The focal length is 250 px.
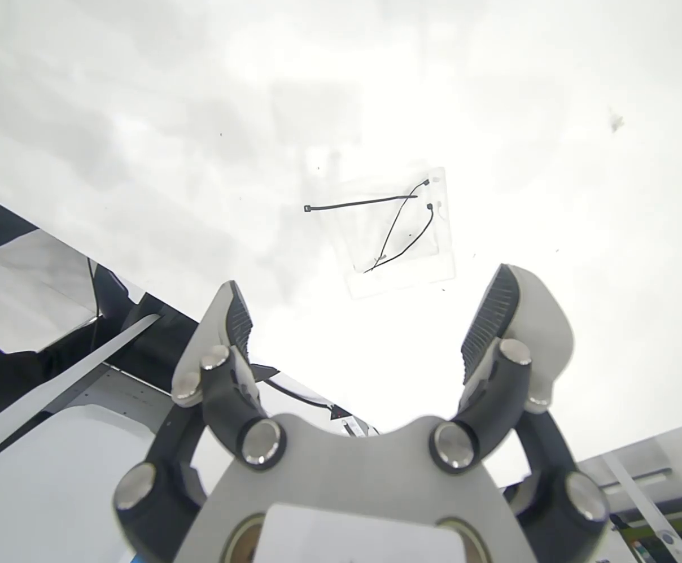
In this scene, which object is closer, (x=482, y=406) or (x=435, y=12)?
(x=482, y=406)

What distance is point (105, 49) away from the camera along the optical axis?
17.8 cm

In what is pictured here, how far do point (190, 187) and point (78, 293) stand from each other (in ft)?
4.816

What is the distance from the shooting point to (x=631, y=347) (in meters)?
0.277

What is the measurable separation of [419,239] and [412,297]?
68mm

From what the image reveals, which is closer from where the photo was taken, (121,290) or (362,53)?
(362,53)

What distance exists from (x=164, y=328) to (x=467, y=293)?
2.441 ft

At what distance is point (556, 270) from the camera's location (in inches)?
9.22

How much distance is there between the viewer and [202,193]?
0.228m

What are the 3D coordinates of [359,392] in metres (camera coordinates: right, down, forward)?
(0.028, 0.153, 0.362)

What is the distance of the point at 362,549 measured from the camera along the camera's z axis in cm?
5.0

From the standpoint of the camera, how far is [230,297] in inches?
4.21

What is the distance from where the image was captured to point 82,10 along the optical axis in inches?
6.59

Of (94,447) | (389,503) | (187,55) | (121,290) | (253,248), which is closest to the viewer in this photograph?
(389,503)

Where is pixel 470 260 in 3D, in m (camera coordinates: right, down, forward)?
(0.128, -0.022, 0.237)

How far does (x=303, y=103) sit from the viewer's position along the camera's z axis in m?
0.182

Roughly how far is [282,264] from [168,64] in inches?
6.75
